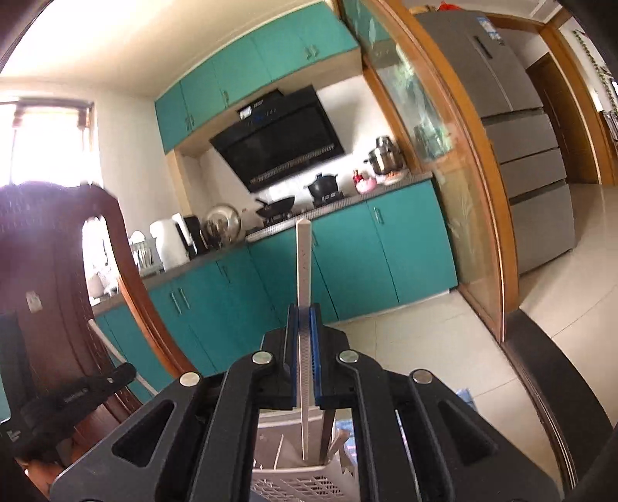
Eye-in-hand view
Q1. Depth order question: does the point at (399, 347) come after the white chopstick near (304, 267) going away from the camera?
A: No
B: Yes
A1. B

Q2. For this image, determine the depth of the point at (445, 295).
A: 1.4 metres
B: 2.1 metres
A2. A

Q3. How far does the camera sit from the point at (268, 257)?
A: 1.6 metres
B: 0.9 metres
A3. A

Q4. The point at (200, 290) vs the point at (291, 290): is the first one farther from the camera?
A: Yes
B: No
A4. B

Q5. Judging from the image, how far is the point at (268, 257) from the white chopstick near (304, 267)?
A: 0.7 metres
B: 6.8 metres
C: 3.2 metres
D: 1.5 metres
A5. D

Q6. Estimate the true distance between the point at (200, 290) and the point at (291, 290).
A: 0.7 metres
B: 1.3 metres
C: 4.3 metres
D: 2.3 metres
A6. A

